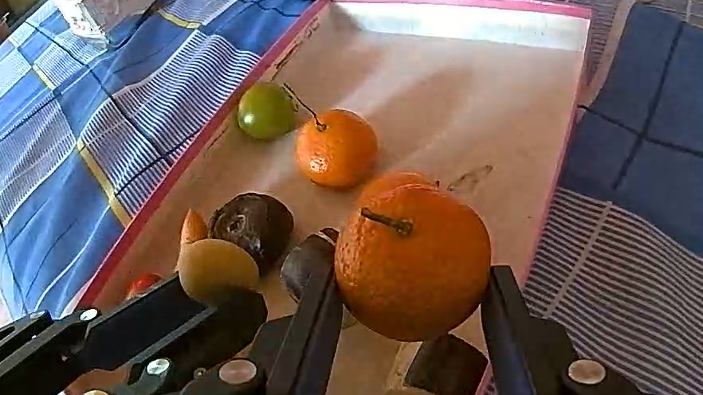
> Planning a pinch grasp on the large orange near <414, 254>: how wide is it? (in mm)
Roughly 35 mm.
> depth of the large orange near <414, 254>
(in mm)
Its depth is about 104 mm.
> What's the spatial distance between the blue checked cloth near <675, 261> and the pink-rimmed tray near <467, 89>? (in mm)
Just about 145 mm.
